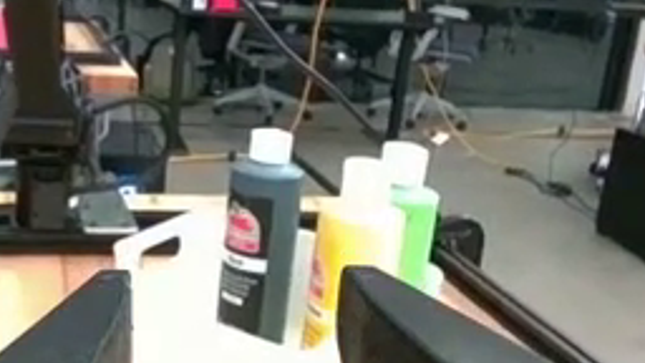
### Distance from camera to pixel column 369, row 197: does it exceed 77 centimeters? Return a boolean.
False

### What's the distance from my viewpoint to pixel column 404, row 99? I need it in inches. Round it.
193 inches.

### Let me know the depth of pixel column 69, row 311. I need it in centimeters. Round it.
9 centimeters.

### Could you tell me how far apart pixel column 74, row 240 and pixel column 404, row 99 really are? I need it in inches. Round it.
168 inches.

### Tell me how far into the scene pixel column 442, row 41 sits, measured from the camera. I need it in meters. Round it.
5.10 meters.

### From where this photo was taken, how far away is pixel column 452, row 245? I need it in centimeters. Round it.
83 centimeters.

